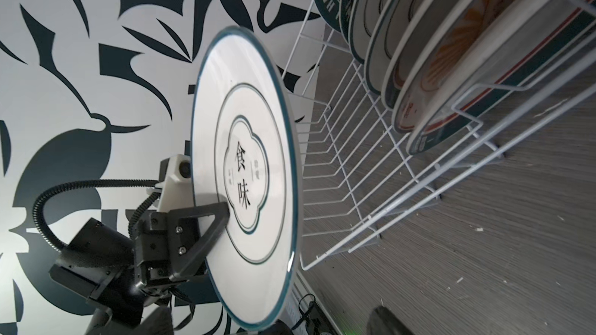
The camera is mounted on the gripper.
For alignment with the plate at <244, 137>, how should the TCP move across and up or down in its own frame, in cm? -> You'd move 2.6 cm to the left and 2.5 cm up.
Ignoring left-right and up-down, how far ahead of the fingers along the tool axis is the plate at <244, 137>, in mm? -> 123 mm from the fingertips.
